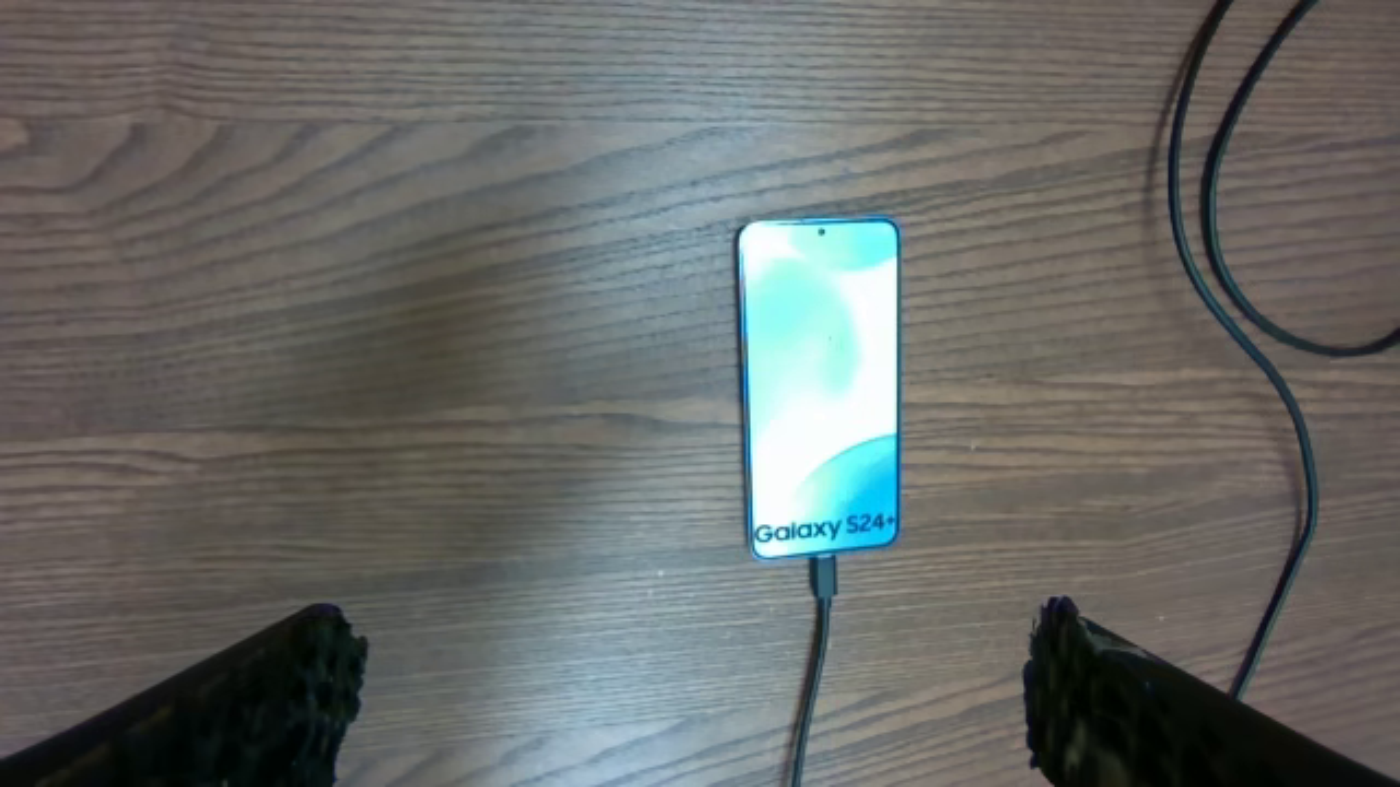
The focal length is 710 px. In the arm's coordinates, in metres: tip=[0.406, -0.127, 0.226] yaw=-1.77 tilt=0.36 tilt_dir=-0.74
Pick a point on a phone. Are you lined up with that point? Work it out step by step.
Phone: pixel (819, 263)
Where the gripper would land: (602, 392)
Error right in the picture ≈ 0.096 m
Error up in the picture ≈ 0.058 m
Picture right, in the arm's axes = (cos(yaw), sin(yaw)) = (cos(-1.77), sin(-1.77)) = (-0.198, -0.980)
Picture up, in the arm's axes = (-sin(yaw), cos(yaw)) = (0.980, -0.198)
Move = error right · picture right + error up · picture up = 0.096 · (-0.198, -0.980) + 0.058 · (0.980, -0.198) = (0.038, -0.106) m
Target = tip + move = (0.406, -0.127) + (0.038, -0.106) = (0.444, -0.233) m
Length of the move = √(0.038² + (-0.106)²) = 0.113 m
Lined up (within 0.02 m)? 0.113 ≥ 0.02, so no
